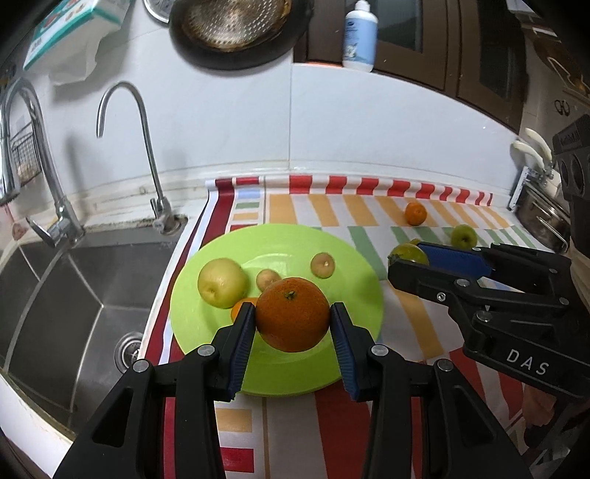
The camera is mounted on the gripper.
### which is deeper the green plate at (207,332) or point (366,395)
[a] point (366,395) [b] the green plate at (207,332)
b

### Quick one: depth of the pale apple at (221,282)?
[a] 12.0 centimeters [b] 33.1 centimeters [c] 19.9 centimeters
c

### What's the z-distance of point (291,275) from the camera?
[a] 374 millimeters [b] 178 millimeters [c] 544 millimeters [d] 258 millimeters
d

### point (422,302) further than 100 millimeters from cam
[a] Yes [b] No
a

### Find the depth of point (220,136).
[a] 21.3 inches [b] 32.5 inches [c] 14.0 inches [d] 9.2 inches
c

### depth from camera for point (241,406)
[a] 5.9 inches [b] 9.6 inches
a

